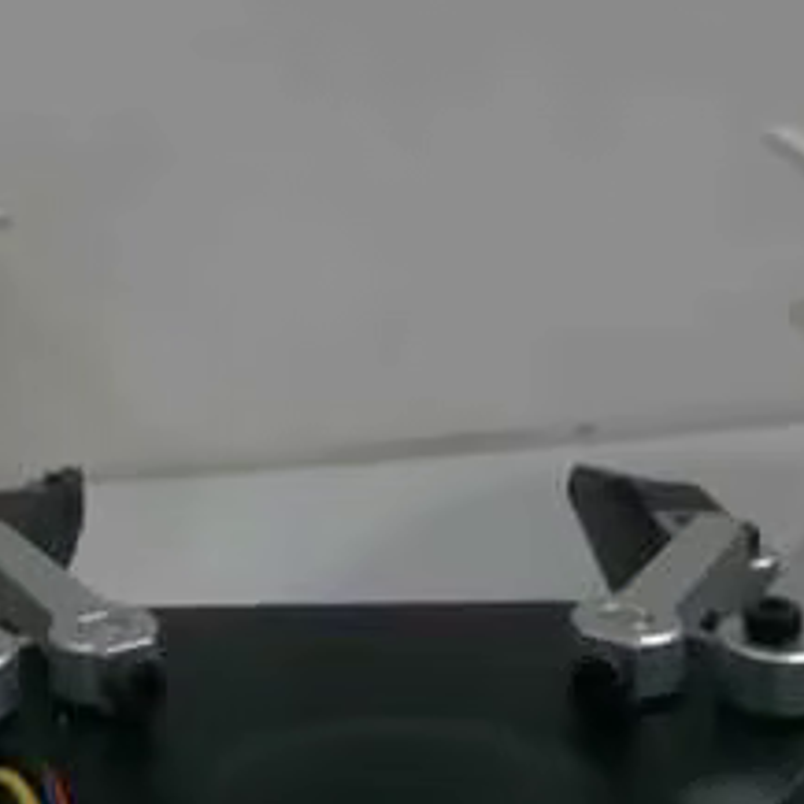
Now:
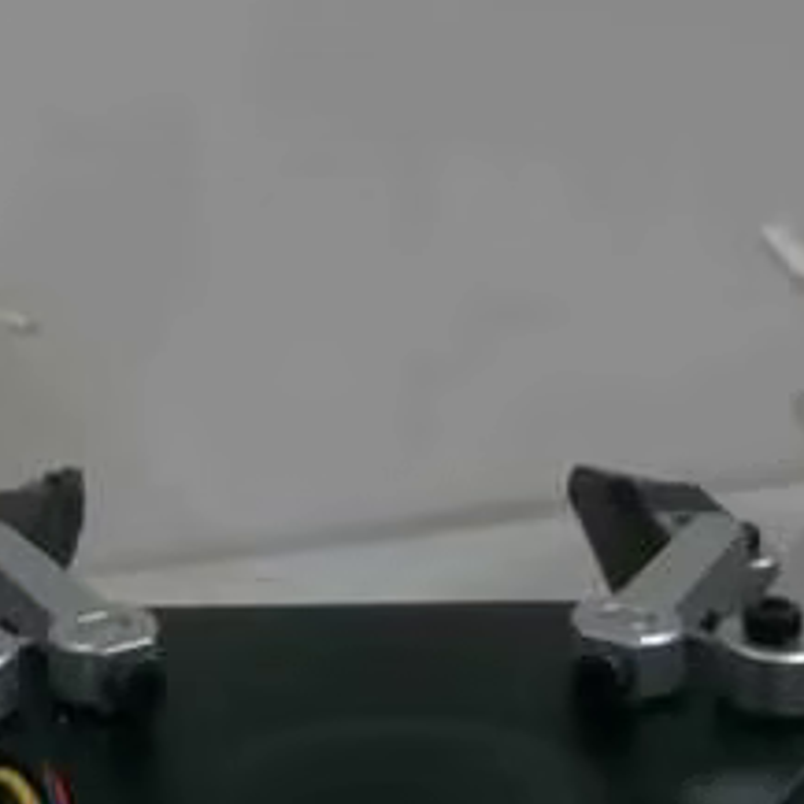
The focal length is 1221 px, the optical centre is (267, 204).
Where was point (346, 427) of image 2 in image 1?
[319, 343]
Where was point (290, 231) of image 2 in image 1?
[274, 138]
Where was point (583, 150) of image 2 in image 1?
[578, 70]
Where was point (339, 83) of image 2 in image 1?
out of view
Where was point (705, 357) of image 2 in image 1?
[688, 290]
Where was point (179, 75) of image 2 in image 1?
out of view
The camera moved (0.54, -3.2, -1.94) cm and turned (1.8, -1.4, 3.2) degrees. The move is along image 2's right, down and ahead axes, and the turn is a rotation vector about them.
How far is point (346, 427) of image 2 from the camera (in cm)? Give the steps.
Same point in image 1: (319, 343)
Lens distortion: small
Without the rotation = (319, 343) rotated by (-1.8, 1.4, -3.2) degrees = (358, 378)
Parallax in y = 378 − 427 = -49 px
Pixels from centre = 378 − 204 = 174 px
Depth = (focal length × move down − pixels from centre × move ahead) / parallax = (1221 × (-3.2) − 174 × (-1.94)) / (-49) = (-3907.2 − (-337.56)) / (-49) = -3569.64 / (-49) = 72.8 cm
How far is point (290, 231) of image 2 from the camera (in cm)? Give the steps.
Same point in image 1: (274, 138)
Lens distortion: small
Without the rotation = (274, 138) rotated by (-1.8, 1.4, -3.2) degrees = (301, 175)
Parallax in y = 175 − 231 = -56 px
Pixels from centre = 175 − 204 = -29 px
Depth = (focal length × move down − pixels from centre × move ahead) / parallax = (1221 × (-3.2) − (-29) × (-1.94)) / (-56) = (-3907.2 − 56.26) / (-56) = -3963.46 / (-56) = 70.8 cm
